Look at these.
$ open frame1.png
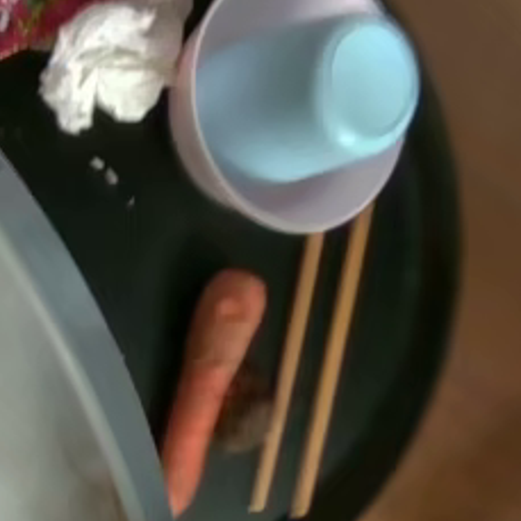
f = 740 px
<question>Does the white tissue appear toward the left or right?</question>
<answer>Left.</answer>
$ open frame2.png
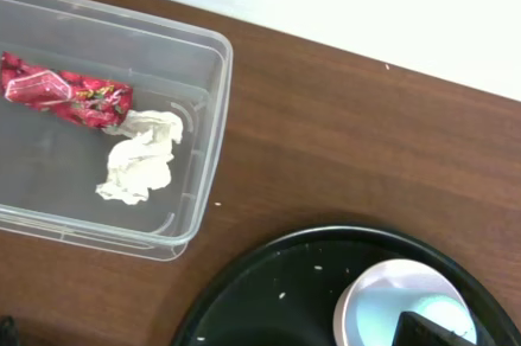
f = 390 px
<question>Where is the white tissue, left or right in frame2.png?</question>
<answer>Left.</answer>
